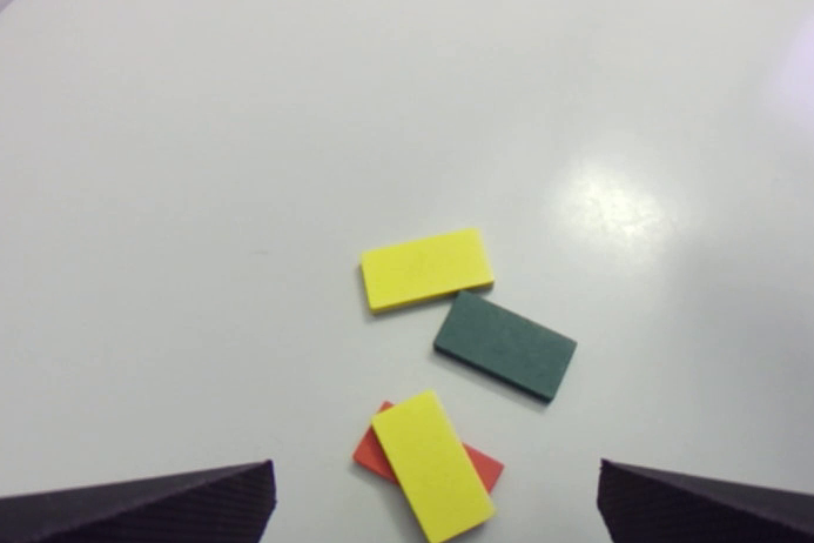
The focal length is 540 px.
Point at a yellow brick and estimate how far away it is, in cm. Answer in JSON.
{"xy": [432, 468], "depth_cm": 15.2}
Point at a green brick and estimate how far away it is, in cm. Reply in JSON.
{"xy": [504, 343], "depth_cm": 16.8}
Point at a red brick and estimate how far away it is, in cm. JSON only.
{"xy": [370, 454], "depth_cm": 15.9}
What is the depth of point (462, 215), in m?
0.188
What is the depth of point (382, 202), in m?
0.191
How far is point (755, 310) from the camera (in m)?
0.173
